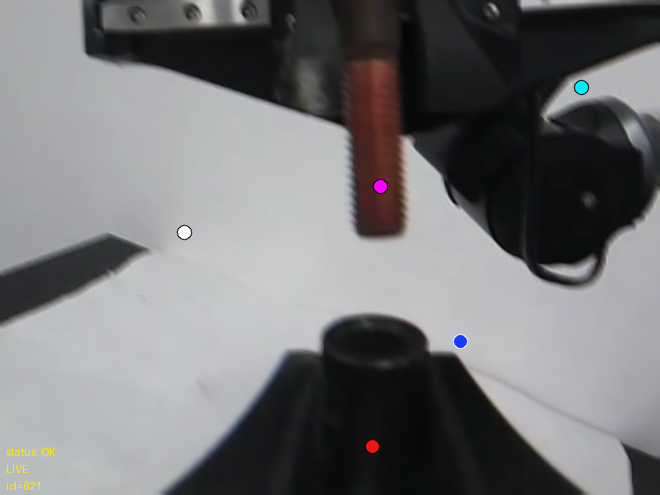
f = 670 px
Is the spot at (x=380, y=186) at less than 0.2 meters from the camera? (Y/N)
Y.
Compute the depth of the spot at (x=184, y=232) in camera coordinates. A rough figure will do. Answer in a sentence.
Along the camera's viewing axis, the spot at (x=184, y=232) is 0.83 meters out.
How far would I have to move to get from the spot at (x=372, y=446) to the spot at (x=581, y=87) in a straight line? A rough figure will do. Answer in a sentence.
The estimated distance from the spot at (x=581, y=87) to the spot at (x=372, y=446) is 0.57 meters.
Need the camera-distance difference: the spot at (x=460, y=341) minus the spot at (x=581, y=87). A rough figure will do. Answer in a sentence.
The camera's distance to the spot at (x=460, y=341) is greater than its distance to the spot at (x=581, y=87) by 0.15 meters.
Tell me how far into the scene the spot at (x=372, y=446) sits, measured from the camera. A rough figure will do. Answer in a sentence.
The spot at (x=372, y=446) sits 0.11 meters from the camera.
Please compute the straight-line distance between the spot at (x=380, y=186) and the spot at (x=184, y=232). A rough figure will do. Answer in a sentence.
In the real scene, the spot at (x=380, y=186) and the spot at (x=184, y=232) are separated by 0.75 meters, point to point.
